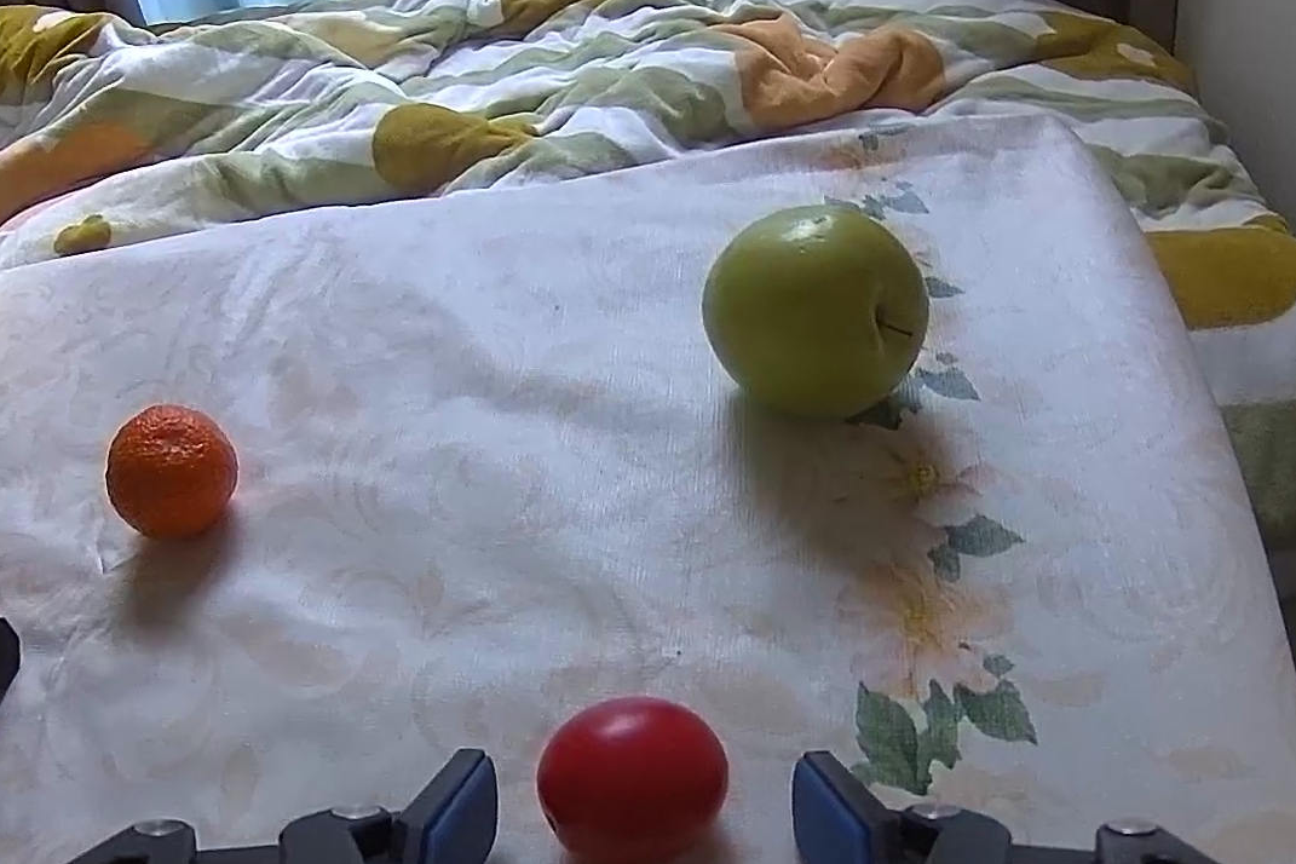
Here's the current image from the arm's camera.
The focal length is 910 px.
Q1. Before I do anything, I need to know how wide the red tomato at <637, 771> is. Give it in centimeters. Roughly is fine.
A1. 3

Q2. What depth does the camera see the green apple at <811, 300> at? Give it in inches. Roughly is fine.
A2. 8

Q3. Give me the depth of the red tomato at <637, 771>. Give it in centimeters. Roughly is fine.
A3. 15

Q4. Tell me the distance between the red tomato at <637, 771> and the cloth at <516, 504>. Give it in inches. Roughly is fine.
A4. 4

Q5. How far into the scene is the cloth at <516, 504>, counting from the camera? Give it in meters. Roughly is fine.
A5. 0.22

